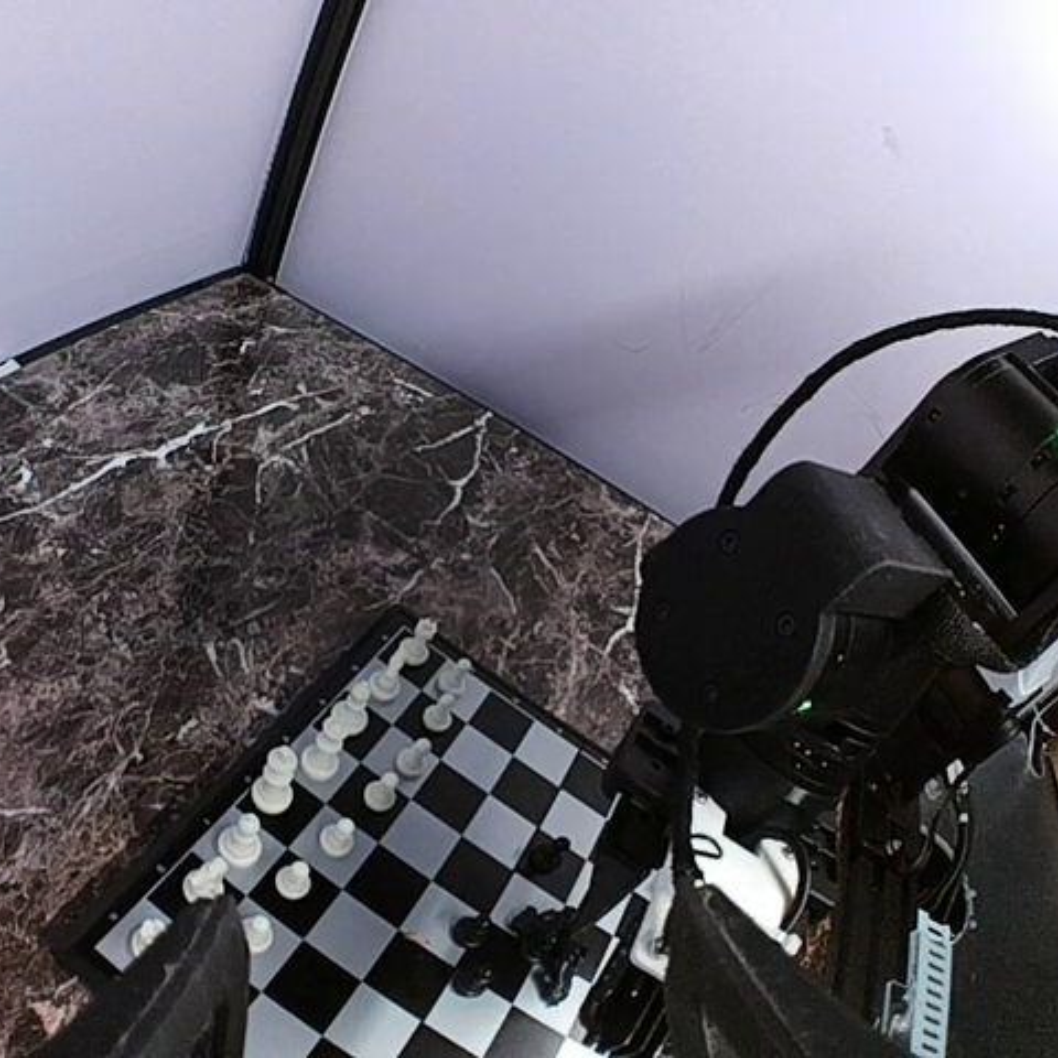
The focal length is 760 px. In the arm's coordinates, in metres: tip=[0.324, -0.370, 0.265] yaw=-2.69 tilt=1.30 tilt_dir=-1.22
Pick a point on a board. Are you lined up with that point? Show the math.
Board: at (353, 975)
Spot straight below the gripper: below the image
Gap right in the image ≈ 0.040 m
Gap up in the image ≈ 0.060 m
Image right, in the arm's axes = (cos(yaw), sin(yaw)) = (cos(-2.69), sin(-2.69)) = (-0.900, -0.436)
Image up, in the arm's axes = (-sin(yaw), cos(yaw)) = (0.436, -0.900)
Move = gap right × image right + gap up × image up = 0.040 × (-0.900, -0.436) + 0.060 × (0.436, -0.900) = (-0.010, -0.071) m
Goal = tip + move = (0.324, -0.370) + (-0.010, -0.071) = (0.314, -0.441) m
Length of the move = √((-0.010)² + (-0.071)²) = 0.072 m
Lined up (within 0.02 m)? 0.072 ≥ 0.02, so no
